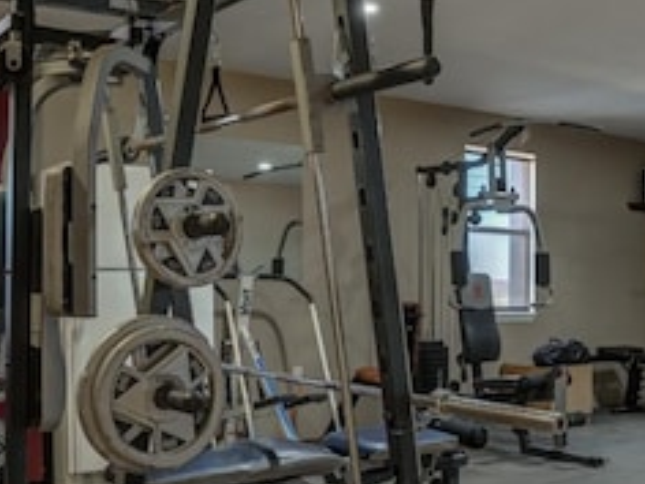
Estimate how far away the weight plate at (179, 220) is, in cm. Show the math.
Endpoints: (186, 167), (186, 289)
Actual span ≈ 30.5 cm
Apparent span = 289 − 167 = 122 px
Focal length ≈ 910 px
Depth = focal length × actual span ÷ apparent span = 910 × 30.5 ÷ 122 = 227.5 cm
